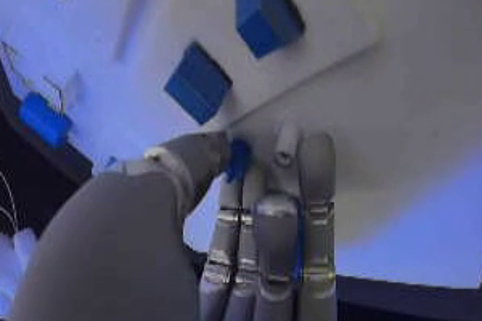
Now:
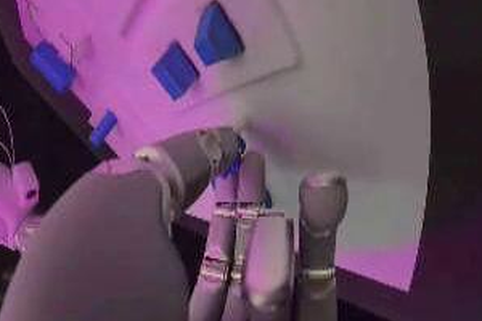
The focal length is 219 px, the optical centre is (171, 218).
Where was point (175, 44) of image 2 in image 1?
[195, 46]
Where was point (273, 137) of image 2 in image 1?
[334, 149]
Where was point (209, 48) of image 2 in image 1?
[260, 29]
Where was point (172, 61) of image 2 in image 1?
[194, 70]
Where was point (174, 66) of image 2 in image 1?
[197, 76]
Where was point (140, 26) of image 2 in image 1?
[140, 38]
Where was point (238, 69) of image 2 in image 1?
[294, 62]
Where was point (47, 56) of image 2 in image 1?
[36, 108]
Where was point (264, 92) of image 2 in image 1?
[324, 91]
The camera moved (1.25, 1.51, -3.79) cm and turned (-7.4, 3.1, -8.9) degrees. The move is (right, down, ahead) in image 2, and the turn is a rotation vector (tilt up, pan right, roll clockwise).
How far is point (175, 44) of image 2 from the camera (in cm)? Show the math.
Same point in image 1: (195, 46)
Lens distortion: too large to triangulate
Depth ≈ 10.9 cm
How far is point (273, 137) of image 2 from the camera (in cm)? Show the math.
Same point in image 1: (334, 149)
Lens distortion: too large to triangulate
Depth ≈ 12.2 cm
